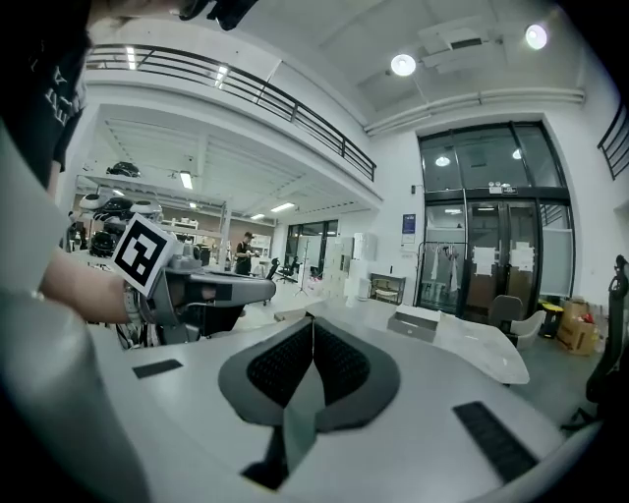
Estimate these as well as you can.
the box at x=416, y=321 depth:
656mm
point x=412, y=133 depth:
2899mm
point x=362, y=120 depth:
3356mm
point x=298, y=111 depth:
2085mm
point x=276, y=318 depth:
2507mm
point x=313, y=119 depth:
2421mm
